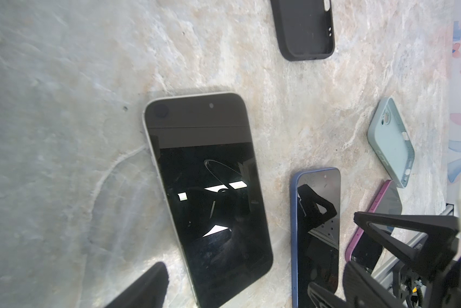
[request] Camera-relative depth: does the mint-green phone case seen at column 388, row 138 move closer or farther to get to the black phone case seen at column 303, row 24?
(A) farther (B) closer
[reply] (B)
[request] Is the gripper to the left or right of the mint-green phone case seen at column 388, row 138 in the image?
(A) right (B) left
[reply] (B)
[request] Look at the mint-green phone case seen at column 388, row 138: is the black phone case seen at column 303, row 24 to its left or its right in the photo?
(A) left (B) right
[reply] (A)
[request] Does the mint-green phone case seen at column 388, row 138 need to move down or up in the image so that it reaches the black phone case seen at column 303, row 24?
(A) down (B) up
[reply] (B)
